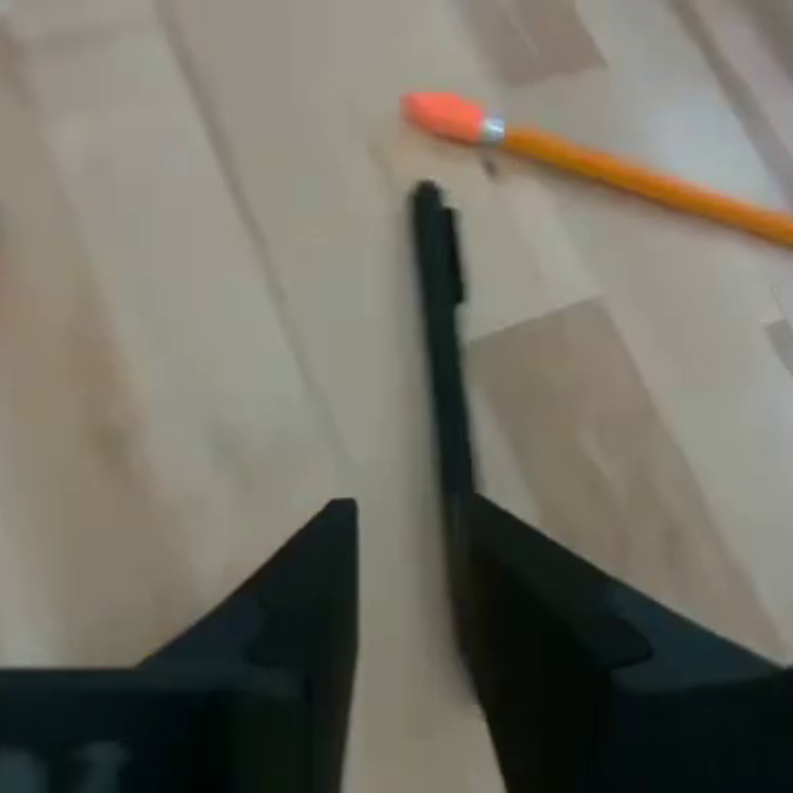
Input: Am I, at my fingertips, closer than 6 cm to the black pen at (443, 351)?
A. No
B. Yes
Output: A. No
